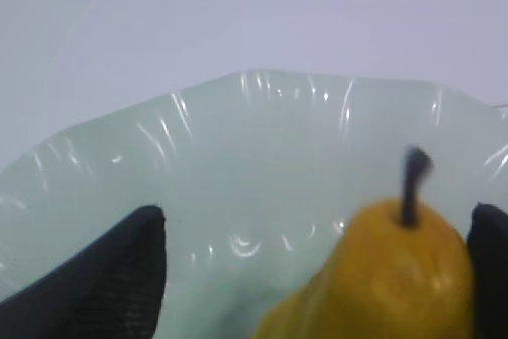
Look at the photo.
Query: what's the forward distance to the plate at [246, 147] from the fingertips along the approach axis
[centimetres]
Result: 7.0 centimetres
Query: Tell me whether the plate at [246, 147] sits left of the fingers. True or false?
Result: true
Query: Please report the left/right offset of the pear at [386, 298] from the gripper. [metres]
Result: 0.012 metres to the right
